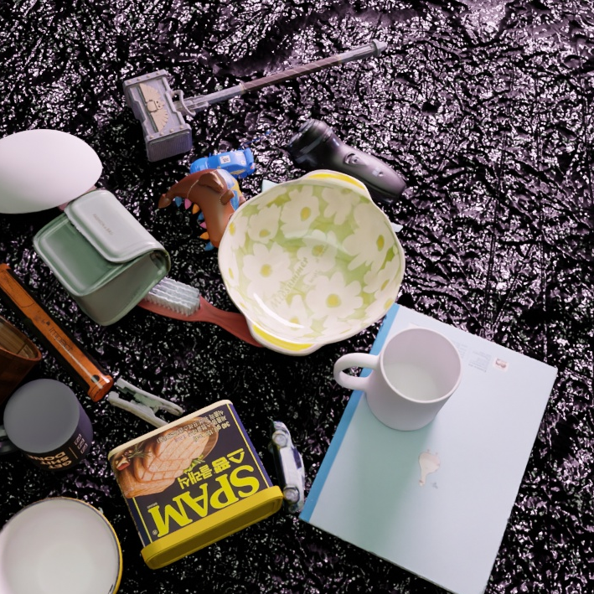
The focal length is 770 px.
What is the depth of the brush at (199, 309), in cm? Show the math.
Opposite edges: (137, 304), (261, 344)
Real size across the line of sight ≈ 13.8 cm
Apparent size = √((261 − 137)² + (344 − 304)²) = 130 px
Distance from the camera = focal length × real size / apparent size = 770 × 13.8 / 130 = 81.7 cm
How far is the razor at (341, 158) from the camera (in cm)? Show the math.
Opposite edges: (295, 134), (395, 200)
Real size across the line of sight ≈ 13.5 cm
Apparent size = √((395 − 295)² + (200 − 134)²) = 120 px
Distance from the camera = focal length × real size / apparent size = 770 × 13.5 / 120 = 86.6 cm
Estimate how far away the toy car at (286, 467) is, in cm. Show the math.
Opposite edges: (276, 421), (298, 513)
Real size across the line of sight ≈ 9.1 cm
Apparent size = √((298 − 276)² + (513 − 421)²) = 95 px
Distance from the camera = focal length × real size / apparent size = 770 × 9.1 / 95 = 73.8 cm
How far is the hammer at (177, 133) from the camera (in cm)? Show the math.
Opposite edges: (135, 118), (385, 47)
Real size across the line of sight ≈ 31.4 cm
Apparent size = √((385 − 135)² + (118 − 47)²) = 260 px
Distance from the camera = focal length × real size / apparent size = 770 × 31.4 / 260 = 93.0 cm
